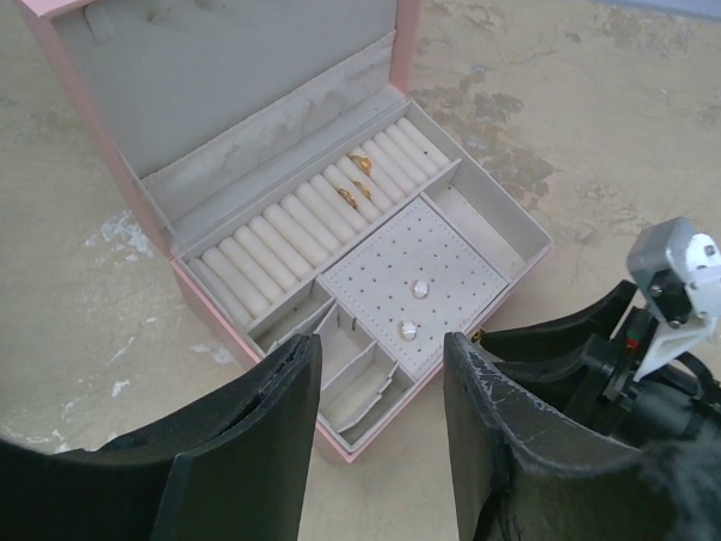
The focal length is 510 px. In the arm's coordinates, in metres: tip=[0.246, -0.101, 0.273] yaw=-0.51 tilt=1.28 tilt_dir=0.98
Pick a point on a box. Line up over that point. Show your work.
Box: at (338, 231)
Going straight down, the gripper lands at: (302, 440)
Offset right in the image ≈ 0.007 m
Offset up in the image ≈ 0.138 m
Image right, in the arm's axes = (cos(yaw), sin(yaw)) = (cos(-0.51), sin(-0.51)) = (0.873, -0.488)
Image up, in the arm's axes = (-sin(yaw), cos(yaw)) = (0.488, 0.873)
Move = offset right × image right + offset up × image up = 0.007 × (0.873, -0.488) + 0.138 × (0.488, 0.873) = (0.073, 0.117) m
New position = tip + move = (0.246, -0.101) + (0.073, 0.117) = (0.319, 0.016) m
Distance to move = √(0.073² + 0.117²) = 0.138 m
Lined up to begin with (within 0.02 m)? 0.138 ≥ 0.02, so no
